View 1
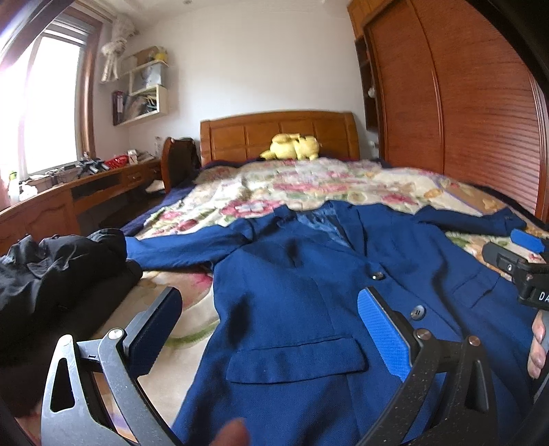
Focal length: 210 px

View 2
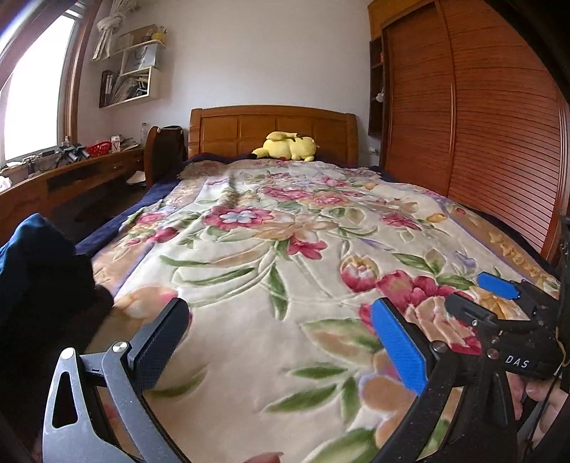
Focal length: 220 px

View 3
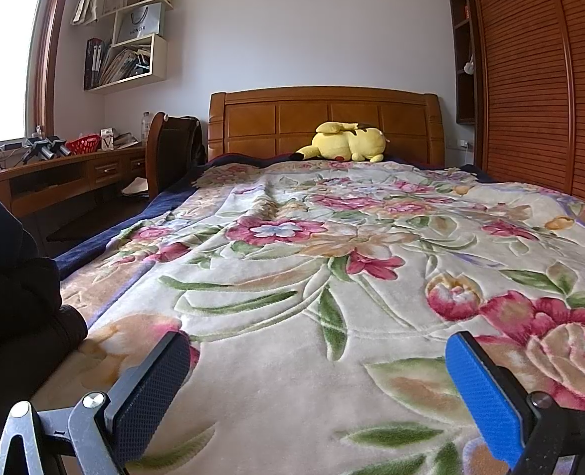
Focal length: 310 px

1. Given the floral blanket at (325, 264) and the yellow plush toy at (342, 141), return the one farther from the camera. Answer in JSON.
{"answer": "yellow plush toy"}
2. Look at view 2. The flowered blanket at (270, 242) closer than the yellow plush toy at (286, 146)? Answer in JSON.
{"answer": true}
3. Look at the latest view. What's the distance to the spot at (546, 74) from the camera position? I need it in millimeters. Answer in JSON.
{"answer_mm": 817}
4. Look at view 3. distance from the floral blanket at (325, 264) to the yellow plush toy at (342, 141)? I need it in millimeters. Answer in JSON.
{"answer_mm": 1225}
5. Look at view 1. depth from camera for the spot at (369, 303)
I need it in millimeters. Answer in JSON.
{"answer_mm": 95}
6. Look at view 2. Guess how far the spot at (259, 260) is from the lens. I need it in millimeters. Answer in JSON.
{"answer_mm": 429}
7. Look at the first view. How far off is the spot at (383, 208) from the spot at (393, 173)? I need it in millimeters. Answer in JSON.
{"answer_mm": 623}
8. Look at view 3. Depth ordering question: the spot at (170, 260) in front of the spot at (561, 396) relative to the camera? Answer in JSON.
{"answer": false}
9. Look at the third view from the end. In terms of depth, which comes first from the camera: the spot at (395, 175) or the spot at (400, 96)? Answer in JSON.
{"answer": "spot at (395, 175)"}
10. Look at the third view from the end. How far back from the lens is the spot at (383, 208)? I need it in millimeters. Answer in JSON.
{"answer_mm": 502}
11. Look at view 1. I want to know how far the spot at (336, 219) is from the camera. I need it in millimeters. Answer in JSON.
{"answer_mm": 509}
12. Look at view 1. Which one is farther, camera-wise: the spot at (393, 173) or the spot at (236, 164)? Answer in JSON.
{"answer": "spot at (236, 164)"}
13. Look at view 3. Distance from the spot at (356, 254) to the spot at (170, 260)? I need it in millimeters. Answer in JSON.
{"answer_mm": 314}
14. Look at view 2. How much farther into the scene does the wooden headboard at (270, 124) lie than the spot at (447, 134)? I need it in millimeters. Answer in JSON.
{"answer_mm": 762}
